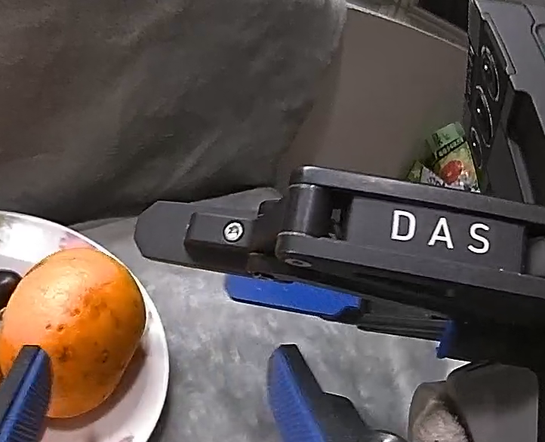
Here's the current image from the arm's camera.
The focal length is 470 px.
Of the two, the surface at x=306, y=394 and the surface at x=412, y=173, which one is farther back?
surface at x=412, y=173
Please report the distance between the lens and the surface at x=189, y=179. (Unit: metres)
0.352
Which of the two, the surface at x=51, y=151 or the surface at x=127, y=253, is further from the camera?
surface at x=127, y=253
Please tell me the depth of the surface at x=444, y=12 as seen from the camera. (Unit: metres)
1.695
From the surface at x=127, y=253, how far is the surface at x=306, y=394 (metres)?
0.224
The surface at x=81, y=132 is how far from the camera (metres)?
0.261
If you stretched a string from the surface at x=81, y=132 straight to the surface at x=51, y=151, how long would it be (metres)?
0.022
